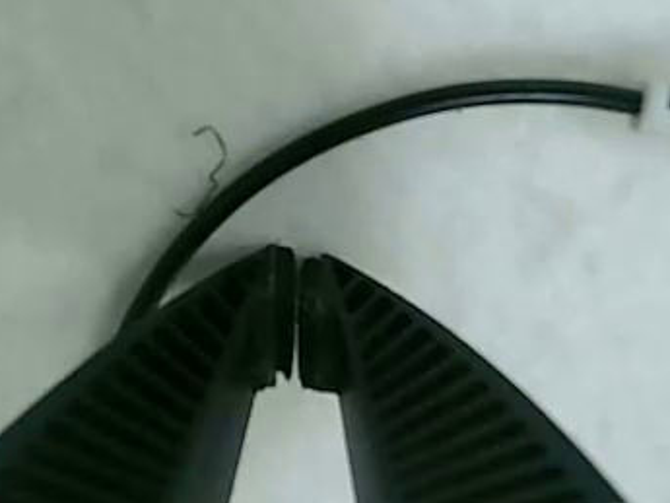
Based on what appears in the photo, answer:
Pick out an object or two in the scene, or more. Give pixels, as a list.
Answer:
- black cable (387, 121)

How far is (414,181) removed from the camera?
0.395ft

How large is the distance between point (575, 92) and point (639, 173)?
0.016 metres

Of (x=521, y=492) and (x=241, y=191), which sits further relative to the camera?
(x=241, y=191)

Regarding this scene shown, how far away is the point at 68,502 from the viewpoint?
8.4 centimetres

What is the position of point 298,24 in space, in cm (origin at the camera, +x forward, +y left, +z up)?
(11.2, 0.5, 3.0)

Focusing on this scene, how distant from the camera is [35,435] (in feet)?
0.296

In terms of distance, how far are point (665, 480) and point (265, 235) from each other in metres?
0.074

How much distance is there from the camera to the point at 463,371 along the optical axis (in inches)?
3.94

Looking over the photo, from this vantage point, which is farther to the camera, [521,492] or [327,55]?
[327,55]

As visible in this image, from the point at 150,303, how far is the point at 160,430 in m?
0.037

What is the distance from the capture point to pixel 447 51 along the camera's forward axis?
0.370 feet

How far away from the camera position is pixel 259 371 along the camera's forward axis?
0.382ft

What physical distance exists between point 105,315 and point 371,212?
1.66 inches

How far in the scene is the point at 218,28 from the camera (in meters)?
0.113

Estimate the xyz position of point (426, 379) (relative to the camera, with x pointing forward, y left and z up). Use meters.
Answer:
(0.100, -0.010, -0.014)

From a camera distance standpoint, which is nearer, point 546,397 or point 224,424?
point 224,424

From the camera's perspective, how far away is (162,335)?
0.350 feet
